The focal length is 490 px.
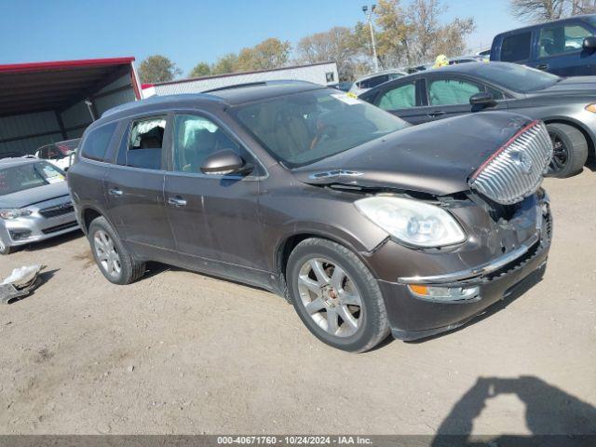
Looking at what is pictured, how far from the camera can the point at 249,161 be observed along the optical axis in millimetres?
3543

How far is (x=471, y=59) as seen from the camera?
1900 centimetres

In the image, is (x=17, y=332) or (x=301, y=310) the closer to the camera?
(x=301, y=310)

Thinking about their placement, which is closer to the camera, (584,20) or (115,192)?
(115,192)

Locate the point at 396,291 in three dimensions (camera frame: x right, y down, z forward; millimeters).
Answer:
(571, 398, 2846)

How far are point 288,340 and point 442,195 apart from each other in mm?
1629

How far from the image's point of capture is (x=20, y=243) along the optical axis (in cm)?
801

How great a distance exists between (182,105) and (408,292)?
2.55 m

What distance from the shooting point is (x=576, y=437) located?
7.59ft

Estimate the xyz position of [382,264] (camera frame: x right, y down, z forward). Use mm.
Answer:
(488, 240, 2832)

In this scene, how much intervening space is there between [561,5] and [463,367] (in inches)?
1356

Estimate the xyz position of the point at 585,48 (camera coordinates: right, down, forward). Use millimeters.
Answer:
(4825, -2932, 8219)

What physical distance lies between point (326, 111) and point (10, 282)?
4.38 meters

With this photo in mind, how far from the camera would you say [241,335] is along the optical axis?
3.89 meters

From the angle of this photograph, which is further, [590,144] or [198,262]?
[590,144]

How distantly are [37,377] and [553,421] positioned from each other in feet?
12.0

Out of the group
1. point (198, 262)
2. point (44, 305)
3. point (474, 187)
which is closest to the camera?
point (474, 187)

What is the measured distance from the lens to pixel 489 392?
273 centimetres

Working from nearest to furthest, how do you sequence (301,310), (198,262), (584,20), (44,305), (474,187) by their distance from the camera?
(474,187) < (301,310) < (198,262) < (44,305) < (584,20)

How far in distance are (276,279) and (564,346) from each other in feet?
6.26

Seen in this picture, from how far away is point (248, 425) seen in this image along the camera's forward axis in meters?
2.87

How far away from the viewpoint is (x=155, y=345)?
4023mm

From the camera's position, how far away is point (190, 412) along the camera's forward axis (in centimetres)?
309
